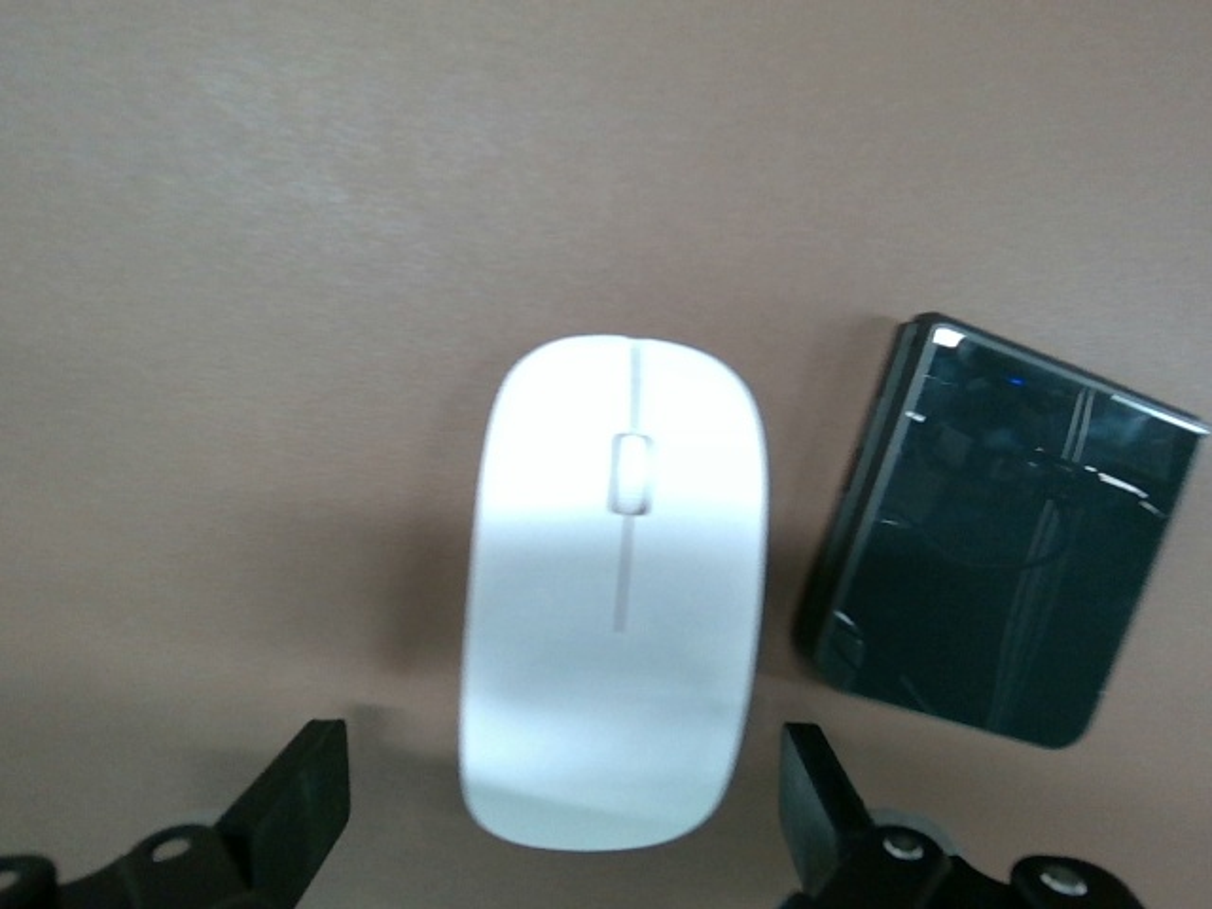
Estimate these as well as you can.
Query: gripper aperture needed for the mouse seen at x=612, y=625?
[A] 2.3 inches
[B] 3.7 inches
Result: [A] 2.3 inches
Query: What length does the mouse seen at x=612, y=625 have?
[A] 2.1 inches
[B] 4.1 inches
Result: [B] 4.1 inches
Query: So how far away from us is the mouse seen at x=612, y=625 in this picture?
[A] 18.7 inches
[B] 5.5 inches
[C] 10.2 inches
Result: [B] 5.5 inches
